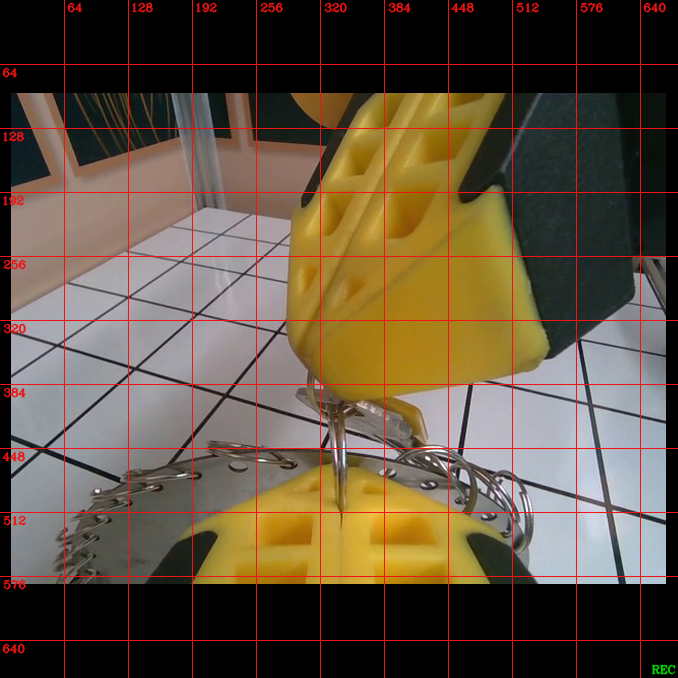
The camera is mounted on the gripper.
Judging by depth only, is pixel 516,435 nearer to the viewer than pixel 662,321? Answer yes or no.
yes
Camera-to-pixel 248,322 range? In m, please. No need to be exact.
0.44
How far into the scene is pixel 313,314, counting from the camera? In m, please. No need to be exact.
0.07
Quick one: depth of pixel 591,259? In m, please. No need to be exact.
0.07
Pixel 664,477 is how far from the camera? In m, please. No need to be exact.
0.29
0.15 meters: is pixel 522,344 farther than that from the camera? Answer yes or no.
no
